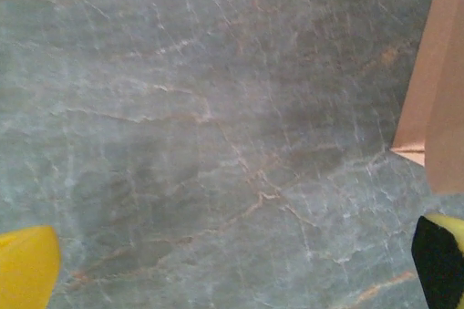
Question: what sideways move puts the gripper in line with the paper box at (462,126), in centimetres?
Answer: Right by 11.8 centimetres

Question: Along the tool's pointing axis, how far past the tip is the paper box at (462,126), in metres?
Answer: Roughly 0.093 metres

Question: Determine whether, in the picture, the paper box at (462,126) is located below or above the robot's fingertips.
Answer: Above

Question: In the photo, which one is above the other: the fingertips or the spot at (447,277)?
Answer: The fingertips

